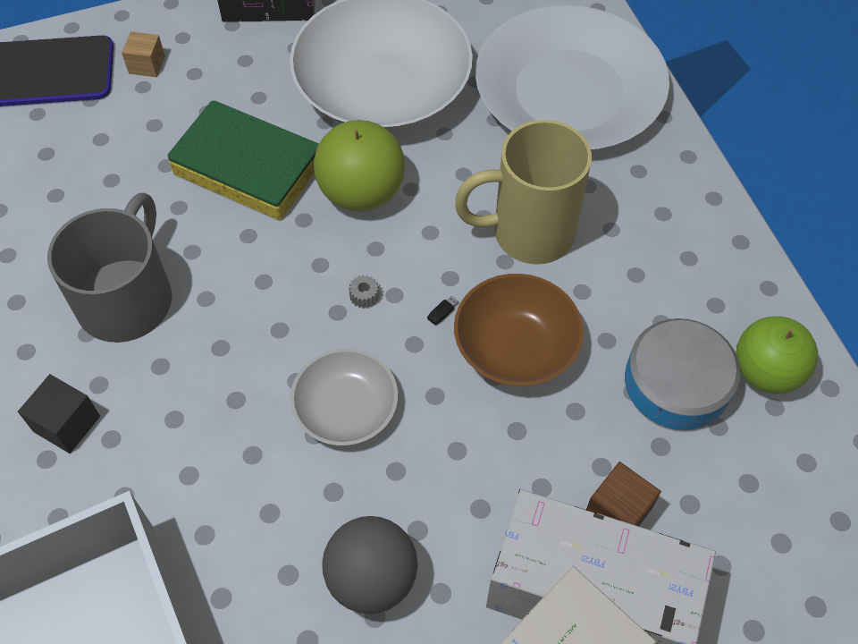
The front-to-back separation from the can at (682, 374) back to pixel (244, 132) is 130mm.
The front-to-back separation from pixel (331, 354) back to the bowl at (381, 61) is 176mm.
The front-to-back separation from pixel (418, 105) back to pixel (773, 116) is 888mm.
The front-to-back separation from pixel (90, 427) back to the cube at (143, 54) is 162mm.
